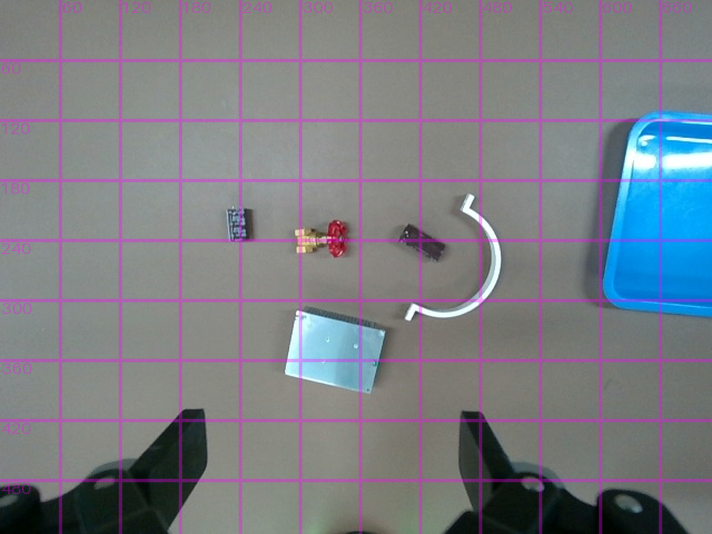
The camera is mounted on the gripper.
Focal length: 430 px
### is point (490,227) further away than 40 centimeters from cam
Yes

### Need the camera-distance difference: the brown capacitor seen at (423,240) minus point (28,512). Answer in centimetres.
It's 50.9 centimeters deeper.

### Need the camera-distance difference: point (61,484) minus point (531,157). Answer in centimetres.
That's about 12.8 centimeters.

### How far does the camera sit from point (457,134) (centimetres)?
It's 60.2 centimeters away.

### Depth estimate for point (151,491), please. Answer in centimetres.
About 11.4 centimeters.

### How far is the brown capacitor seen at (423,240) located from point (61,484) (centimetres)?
Just about 73.2 centimeters.

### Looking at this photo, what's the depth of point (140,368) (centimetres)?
I'd say 68.7 centimeters.

